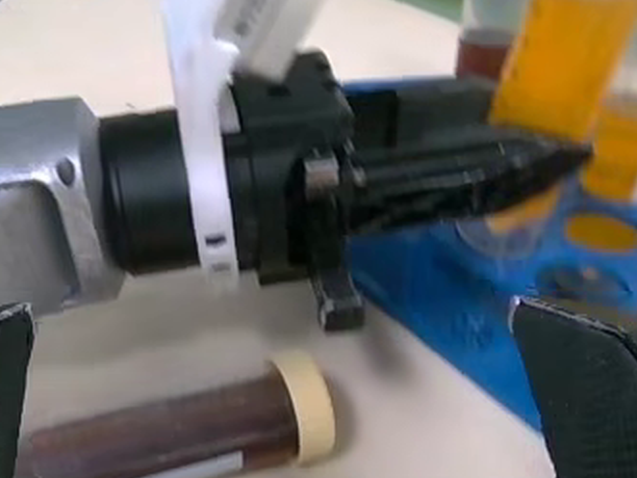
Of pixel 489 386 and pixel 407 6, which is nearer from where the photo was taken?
pixel 489 386

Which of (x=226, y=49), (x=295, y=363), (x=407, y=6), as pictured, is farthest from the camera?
(x=407, y=6)

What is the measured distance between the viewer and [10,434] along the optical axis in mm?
88

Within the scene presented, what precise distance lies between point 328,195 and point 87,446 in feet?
0.301

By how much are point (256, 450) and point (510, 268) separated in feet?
0.323

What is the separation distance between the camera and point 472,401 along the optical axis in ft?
0.804

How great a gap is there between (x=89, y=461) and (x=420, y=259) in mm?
134

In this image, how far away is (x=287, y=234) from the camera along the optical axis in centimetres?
20.7

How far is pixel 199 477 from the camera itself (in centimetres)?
20.5

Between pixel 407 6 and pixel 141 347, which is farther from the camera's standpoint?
pixel 407 6

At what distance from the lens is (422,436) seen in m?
0.230

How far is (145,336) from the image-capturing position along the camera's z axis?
0.261 meters

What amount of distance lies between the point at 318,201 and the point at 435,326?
0.086 m

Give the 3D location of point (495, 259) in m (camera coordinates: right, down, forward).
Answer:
(0.055, 0.007, 0.251)

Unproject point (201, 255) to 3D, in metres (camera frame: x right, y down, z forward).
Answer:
(-0.031, 0.004, 0.202)

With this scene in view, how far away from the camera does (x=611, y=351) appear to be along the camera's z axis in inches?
3.33

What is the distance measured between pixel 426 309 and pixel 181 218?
10.6cm

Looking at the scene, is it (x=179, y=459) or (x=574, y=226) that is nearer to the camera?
(x=179, y=459)

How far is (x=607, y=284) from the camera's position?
0.792 ft

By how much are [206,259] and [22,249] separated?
0.158 ft

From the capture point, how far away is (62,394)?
235 mm

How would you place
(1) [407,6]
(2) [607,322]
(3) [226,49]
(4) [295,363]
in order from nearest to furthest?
(2) [607,322] → (3) [226,49] → (4) [295,363] → (1) [407,6]

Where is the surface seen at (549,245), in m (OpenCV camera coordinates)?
(0.074, 0.003, 0.260)
